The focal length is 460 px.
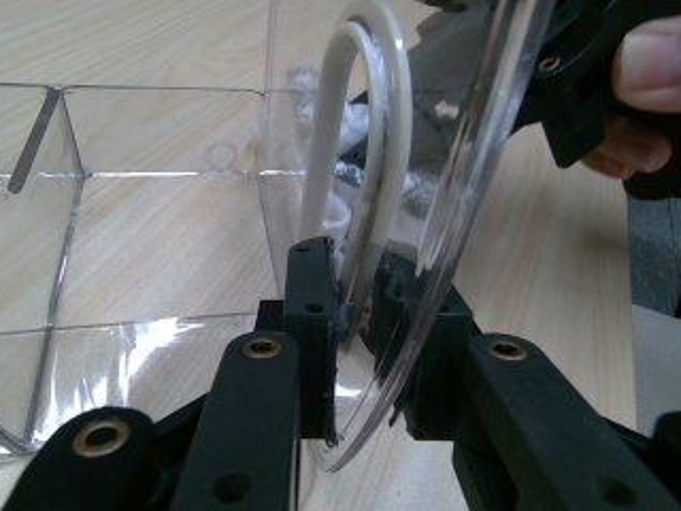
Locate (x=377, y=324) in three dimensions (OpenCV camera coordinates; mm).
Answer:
(7, 12, 84)

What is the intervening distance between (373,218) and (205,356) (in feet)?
0.30

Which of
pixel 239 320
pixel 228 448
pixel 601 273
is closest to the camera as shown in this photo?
pixel 228 448

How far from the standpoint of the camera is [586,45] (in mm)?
122

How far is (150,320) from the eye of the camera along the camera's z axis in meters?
0.16

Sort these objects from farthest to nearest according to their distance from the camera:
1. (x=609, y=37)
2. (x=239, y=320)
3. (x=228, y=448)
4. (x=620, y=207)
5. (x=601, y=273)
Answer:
(x=620, y=207)
(x=601, y=273)
(x=239, y=320)
(x=609, y=37)
(x=228, y=448)

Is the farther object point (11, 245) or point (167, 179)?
point (167, 179)

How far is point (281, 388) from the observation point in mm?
63

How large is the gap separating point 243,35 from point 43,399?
26.8cm

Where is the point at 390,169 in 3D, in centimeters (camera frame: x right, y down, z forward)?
(0.9, -1.5, 8.1)

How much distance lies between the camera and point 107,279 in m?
0.16

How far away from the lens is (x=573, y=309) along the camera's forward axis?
197mm

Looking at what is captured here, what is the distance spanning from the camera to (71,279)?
0.16m

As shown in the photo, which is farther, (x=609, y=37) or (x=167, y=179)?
(x=167, y=179)

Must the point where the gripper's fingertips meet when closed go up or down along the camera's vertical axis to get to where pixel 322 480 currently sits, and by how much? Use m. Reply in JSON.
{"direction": "down", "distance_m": 0.057}

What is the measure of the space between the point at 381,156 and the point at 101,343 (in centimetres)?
11.7

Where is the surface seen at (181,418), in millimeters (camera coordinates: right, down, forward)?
(-23, 24, 66)

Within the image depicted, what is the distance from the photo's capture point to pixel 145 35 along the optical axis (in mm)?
293

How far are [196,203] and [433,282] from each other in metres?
0.15

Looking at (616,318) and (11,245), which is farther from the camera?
(616,318)

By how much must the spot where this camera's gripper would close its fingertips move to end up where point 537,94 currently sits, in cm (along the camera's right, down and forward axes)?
(5.1, -5.2, 1.8)

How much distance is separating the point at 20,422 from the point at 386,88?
13.4 centimetres

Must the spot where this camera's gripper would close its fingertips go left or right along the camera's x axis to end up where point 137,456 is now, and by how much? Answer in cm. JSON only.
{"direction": "left", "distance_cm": 2.8}

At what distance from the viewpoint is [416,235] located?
0.08m

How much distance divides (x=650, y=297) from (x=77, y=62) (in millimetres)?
1324

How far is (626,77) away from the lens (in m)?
0.12

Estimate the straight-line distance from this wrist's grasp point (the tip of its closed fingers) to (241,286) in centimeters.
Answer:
7.2
